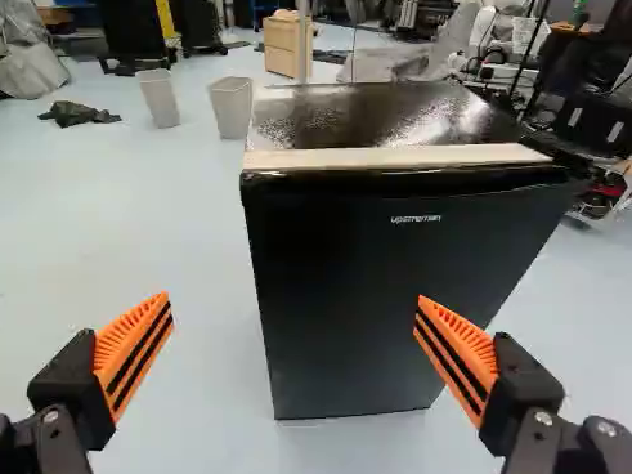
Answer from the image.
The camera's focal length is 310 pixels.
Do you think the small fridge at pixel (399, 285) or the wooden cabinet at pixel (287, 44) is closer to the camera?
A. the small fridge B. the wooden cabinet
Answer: A
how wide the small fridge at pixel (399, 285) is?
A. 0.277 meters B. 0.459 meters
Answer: B
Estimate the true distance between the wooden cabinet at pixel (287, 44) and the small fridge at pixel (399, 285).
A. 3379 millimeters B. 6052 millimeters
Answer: A
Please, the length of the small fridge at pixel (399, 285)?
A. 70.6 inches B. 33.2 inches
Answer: B
